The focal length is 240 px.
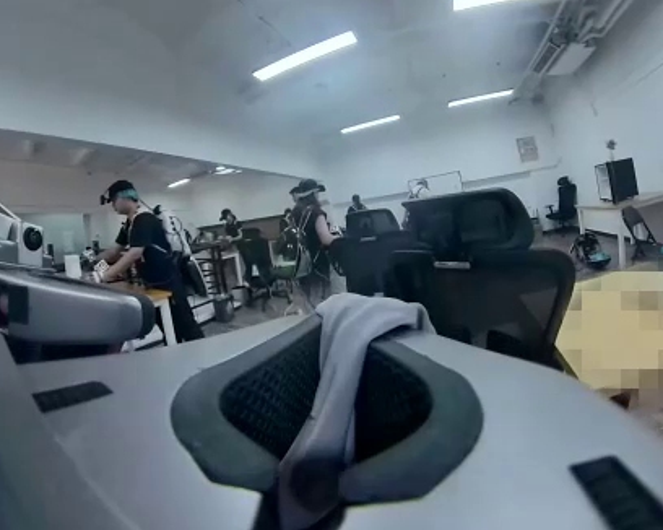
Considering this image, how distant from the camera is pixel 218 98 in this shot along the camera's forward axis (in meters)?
3.248

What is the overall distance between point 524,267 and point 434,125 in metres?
5.358

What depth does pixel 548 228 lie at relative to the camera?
4228 millimetres

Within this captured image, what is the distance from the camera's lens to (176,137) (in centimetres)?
289.0

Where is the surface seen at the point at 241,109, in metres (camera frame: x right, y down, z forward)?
(-1.683, -2.731, 3.693)

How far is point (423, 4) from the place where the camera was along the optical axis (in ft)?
6.076

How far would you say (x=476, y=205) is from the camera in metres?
0.528

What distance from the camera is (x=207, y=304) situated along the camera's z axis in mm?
3191

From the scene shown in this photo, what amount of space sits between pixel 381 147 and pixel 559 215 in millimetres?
4156

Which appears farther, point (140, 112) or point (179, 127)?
point (179, 127)

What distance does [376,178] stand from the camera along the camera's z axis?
5.156m

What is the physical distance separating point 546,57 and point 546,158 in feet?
8.062

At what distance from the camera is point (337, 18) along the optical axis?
2.126 meters

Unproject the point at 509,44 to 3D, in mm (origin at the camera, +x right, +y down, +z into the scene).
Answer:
(2948, -3322, 2359)

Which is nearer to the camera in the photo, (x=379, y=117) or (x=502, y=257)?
(x=502, y=257)

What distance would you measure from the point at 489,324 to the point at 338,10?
355.7 centimetres

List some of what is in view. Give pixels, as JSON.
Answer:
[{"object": "clothing", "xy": [340, 400]}]

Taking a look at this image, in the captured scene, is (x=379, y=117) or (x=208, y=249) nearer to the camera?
(x=208, y=249)
